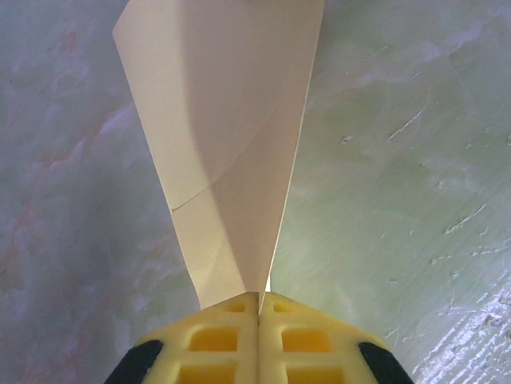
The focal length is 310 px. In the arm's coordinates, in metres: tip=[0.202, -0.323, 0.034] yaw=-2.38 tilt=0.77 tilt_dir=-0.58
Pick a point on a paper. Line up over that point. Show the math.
Paper: at (217, 70)
Spot straight below the gripper: (271, 286)
Error right in the image ≈ -0.022 m
Error up in the image ≈ 0.089 m
Image right, in the arm's axes = (cos(yaw), sin(yaw)) = (cos(-2.38), sin(-2.38)) = (-0.724, -0.690)
Image up, in the arm's axes = (-sin(yaw), cos(yaw)) = (0.690, -0.724)
Move = error right · image right + error up · image up = -0.022 · (-0.724, -0.690) + 0.089 · (0.690, -0.724) = (0.077, -0.049) m
Goal = tip + move = (0.202, -0.323) + (0.077, -0.049) = (0.279, -0.372) m
Length of the move = √(0.077² + (-0.049)²) = 0.091 m
Lined up already (within 0.02 m)? 0.091 ≥ 0.02, so no
